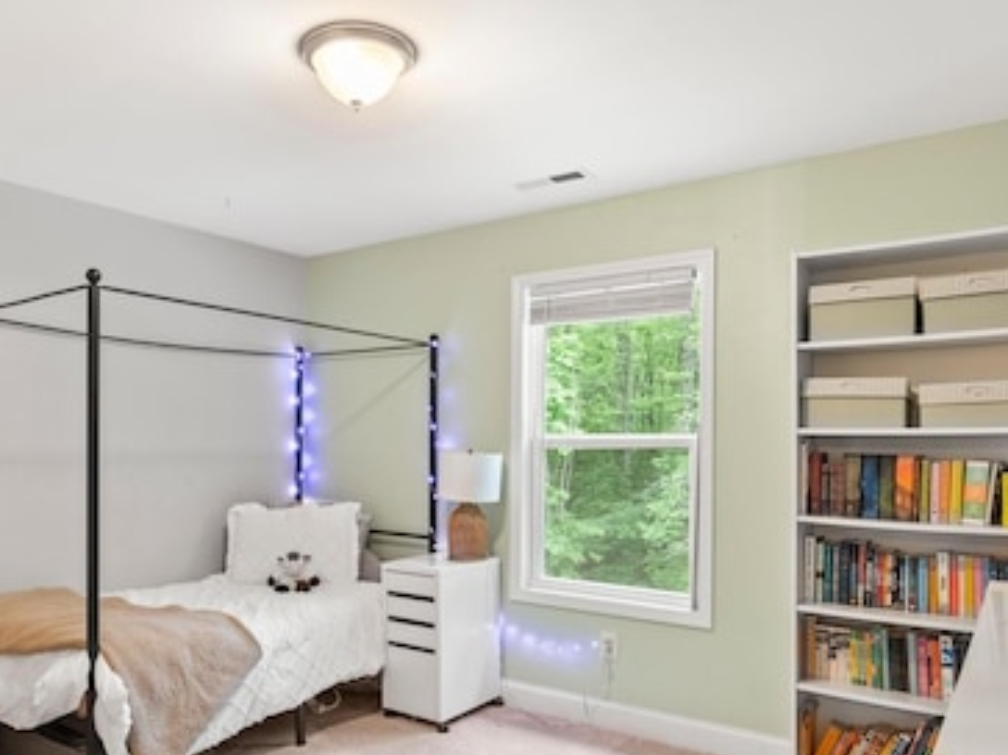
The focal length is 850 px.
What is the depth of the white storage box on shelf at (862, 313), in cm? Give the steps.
Opposite edges: (807, 313), (916, 305)
True span: about 37.7 cm
Apparent span = sqrt((916 - 807)^2 + (313 - 305)^2) = 109 px
Distance = focal length * true span / apparent span = 850 * 37.7 / 109 = 294.0 cm
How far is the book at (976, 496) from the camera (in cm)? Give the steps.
Opposite edges: (980, 459), (976, 525)
True span: about 21.4 cm
Apparent span = sqrt((980 - 976)^2 + (525 - 459)^2) = 66 px
Distance = focal length * true span / apparent span = 850 * 21.4 / 66 = 275.6 cm
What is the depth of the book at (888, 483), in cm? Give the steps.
Opposite edges: (887, 456), (885, 519)
True span: about 21.8 cm
Apparent span = sqrt((887 - 885)^2 + (519 - 456)^2) = 63 px
Distance = focal length * true span / apparent span = 850 * 21.8 / 63 = 294.1 cm
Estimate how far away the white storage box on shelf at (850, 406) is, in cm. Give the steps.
Opposite edges: (802, 403), (909, 402)
True span: about 37.1 cm
Apparent span = sqrt((909 - 802)^2 + (403 - 402)^2) = 107 px
Distance = focal length * true span / apparent span = 850 * 37.1 / 107 = 294.7 cm
